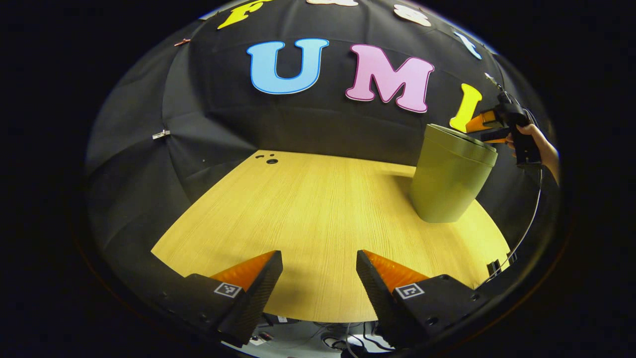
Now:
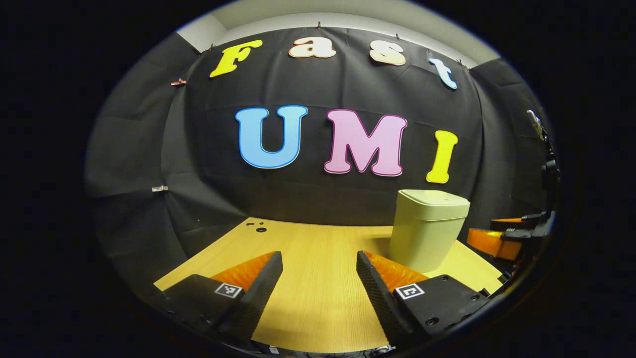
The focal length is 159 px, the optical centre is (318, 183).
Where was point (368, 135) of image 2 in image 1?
[395, 70]
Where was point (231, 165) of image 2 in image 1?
[240, 96]
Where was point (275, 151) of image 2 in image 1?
[291, 77]
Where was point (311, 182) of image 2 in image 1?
[330, 108]
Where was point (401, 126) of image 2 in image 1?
[428, 69]
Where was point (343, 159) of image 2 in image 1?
[366, 87]
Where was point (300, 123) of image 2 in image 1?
[320, 52]
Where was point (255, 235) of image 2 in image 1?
[265, 168]
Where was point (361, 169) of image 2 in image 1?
[386, 99]
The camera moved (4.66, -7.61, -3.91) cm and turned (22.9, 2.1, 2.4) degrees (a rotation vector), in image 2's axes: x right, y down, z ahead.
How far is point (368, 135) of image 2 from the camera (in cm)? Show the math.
Same point in image 1: (395, 70)
Lens distortion: too large to triangulate
Estimated depth ≈ 62.9 cm
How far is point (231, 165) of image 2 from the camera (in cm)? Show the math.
Same point in image 1: (240, 96)
Lens distortion: too large to triangulate
Estimated depth ≈ 67.2 cm
